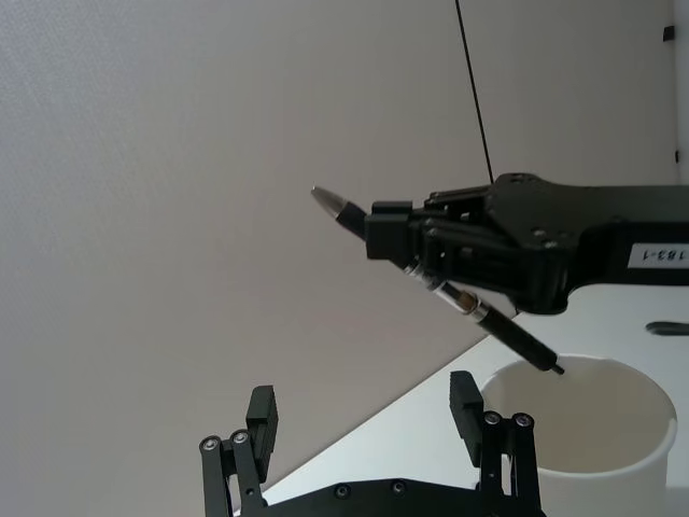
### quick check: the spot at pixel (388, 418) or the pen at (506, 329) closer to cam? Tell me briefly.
The pen at (506, 329), I think.

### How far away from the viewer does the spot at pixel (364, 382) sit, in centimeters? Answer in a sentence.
The camera is 40.9 centimeters from the spot at pixel (364, 382).

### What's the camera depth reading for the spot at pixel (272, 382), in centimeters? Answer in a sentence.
The camera is 36.0 centimeters from the spot at pixel (272, 382).

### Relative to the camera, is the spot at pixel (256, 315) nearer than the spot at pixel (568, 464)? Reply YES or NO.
NO

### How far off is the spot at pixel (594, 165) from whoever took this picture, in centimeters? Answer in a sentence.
It's roughly 55.2 centimeters from the lens.

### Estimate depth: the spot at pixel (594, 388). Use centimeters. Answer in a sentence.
The spot at pixel (594, 388) sits about 22.8 centimeters away.

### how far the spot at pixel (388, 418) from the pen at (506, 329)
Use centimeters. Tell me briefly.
Straight line: 25.2 centimeters.

